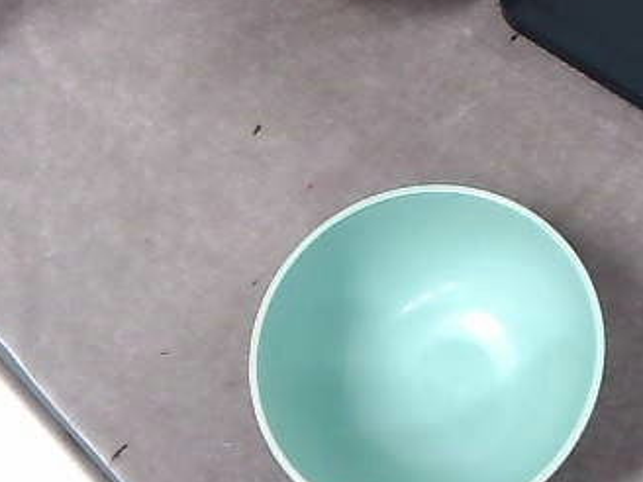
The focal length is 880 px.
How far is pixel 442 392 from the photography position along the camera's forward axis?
33.1 cm

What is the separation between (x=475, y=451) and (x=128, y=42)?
0.911 ft

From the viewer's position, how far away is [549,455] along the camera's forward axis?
261 millimetres

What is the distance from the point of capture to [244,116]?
42.0 cm

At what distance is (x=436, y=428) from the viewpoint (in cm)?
32.4

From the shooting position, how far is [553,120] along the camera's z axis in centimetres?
36.9

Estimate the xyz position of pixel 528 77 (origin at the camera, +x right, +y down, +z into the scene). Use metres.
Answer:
(0.088, -0.070, 0.381)

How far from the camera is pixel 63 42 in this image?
18.71 inches

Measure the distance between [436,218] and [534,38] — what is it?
114mm

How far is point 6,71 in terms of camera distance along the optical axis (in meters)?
0.479

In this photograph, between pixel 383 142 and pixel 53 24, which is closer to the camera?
pixel 383 142

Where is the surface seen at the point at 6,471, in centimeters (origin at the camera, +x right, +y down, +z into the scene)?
(-13.5, 9.9, 38.0)

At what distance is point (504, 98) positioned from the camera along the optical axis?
381 millimetres

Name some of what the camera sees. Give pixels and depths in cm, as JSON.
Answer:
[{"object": "bowl", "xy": [430, 353], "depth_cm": 33.8}]

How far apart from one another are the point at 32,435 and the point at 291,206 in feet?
0.494

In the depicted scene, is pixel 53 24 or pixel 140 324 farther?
pixel 53 24

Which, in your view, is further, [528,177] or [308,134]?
[308,134]
